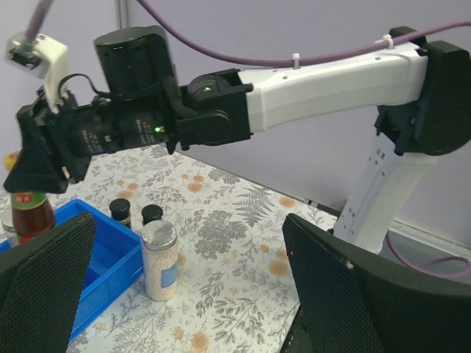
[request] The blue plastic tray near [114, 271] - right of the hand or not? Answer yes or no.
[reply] No
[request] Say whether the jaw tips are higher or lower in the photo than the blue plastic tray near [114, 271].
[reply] Higher
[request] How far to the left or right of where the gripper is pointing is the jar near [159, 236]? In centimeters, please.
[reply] Left by 5.4 centimeters
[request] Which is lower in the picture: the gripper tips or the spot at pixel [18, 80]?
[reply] The gripper tips
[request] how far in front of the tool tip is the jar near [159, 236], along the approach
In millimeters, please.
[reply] 173 millimeters
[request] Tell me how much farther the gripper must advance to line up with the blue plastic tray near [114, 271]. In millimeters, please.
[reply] 142 millimeters
